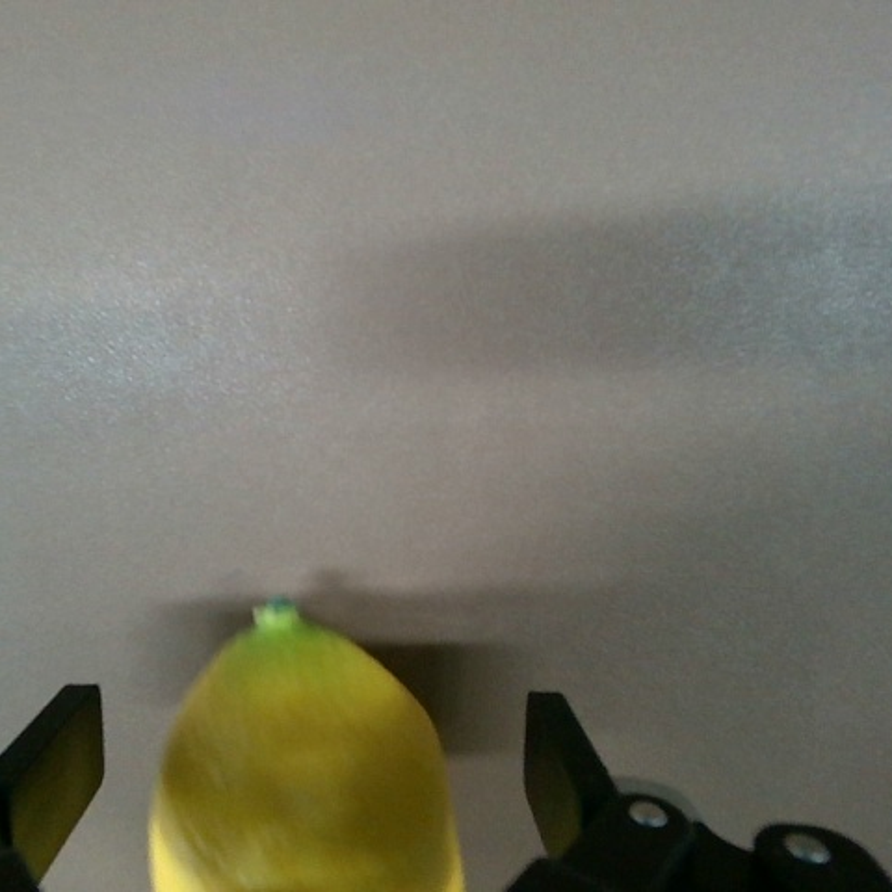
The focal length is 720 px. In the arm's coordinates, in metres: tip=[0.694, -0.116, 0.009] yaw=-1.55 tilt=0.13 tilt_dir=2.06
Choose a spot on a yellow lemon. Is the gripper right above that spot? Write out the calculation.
Yellow lemon: at (300, 801)
Where the gripper would land: (315, 726)
Error right in the picture ≈ 0.004 m
Error up in the picture ≈ 0.005 m (measured parallel to the ground, though from here the point appears below the landing spot)
Picture right, in the arm's axes = (cos(yaw), sin(yaw)) = (cos(-1.55), sin(-1.55)) = (0.021, -1.000)
Picture up, in the arm's axes = (-sin(yaw), cos(yaw)) = (1.000, 0.021)
Move = error right × picture right + error up × picture up = 0.004 × (0.021, -1.000) + 0.005 × (1.000, 0.021) = (0.005, -0.004) m
New position = tip + move = (0.694, -0.116) + (0.005, -0.004) = (0.699, -0.120) m
Length of the move = √(0.005² + (-0.004)²) = 0.006 m
Lined up (within 0.02 m)? 0.006 < 0.02, so yes
